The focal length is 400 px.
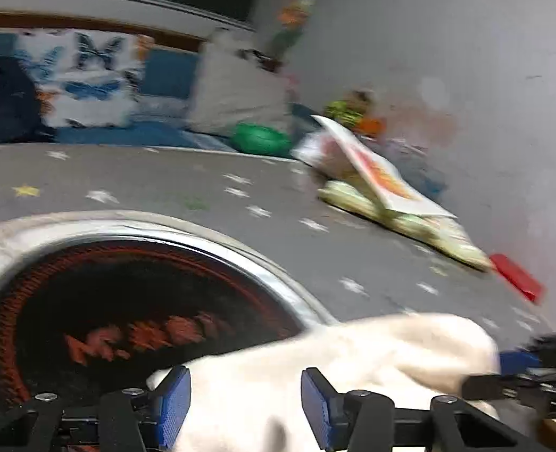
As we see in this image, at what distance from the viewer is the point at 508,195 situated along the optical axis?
1.53 metres

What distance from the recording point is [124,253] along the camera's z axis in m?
0.29

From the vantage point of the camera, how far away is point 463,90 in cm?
166.2

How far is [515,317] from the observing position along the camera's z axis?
1.558 ft

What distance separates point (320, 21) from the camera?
89.30 inches

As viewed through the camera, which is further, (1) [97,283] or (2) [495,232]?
(2) [495,232]

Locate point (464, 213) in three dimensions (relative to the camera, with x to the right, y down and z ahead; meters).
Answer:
(0.862, -0.078, 1.687)

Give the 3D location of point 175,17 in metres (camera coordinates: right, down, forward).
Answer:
(-0.624, -1.368, 2.242)

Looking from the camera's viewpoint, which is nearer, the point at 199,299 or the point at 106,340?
the point at 106,340

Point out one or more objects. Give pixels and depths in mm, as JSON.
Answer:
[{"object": "blue sofa", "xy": [165, 70], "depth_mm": 1764}]

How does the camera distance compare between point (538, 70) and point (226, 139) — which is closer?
point (538, 70)

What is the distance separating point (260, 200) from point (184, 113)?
156.6cm

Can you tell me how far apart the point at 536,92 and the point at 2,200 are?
1864 millimetres

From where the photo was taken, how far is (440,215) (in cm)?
68.3

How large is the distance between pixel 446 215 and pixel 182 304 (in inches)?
23.00

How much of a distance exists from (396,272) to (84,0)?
2317 millimetres

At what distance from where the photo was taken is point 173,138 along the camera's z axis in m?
1.66

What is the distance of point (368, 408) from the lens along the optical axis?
8.8 cm
